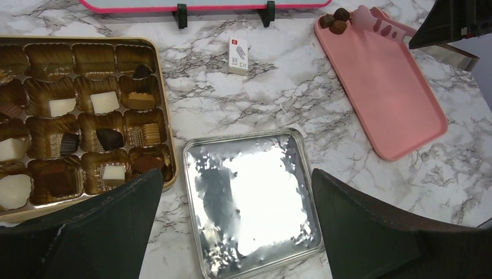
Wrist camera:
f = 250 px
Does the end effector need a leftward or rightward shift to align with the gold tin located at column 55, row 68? left
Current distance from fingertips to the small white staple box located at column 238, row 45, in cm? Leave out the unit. 30.0
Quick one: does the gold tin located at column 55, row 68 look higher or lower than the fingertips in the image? higher
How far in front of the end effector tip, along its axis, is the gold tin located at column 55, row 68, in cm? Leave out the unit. 16.8
